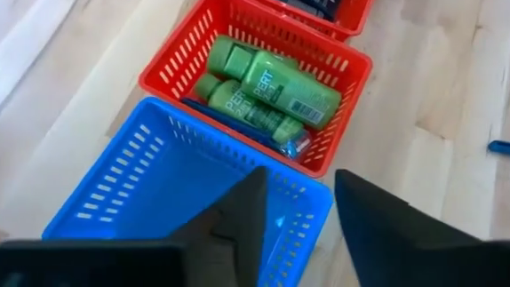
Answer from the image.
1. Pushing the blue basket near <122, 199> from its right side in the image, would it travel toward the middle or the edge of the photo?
The edge.
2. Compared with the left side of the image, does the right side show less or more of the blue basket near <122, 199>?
Less.
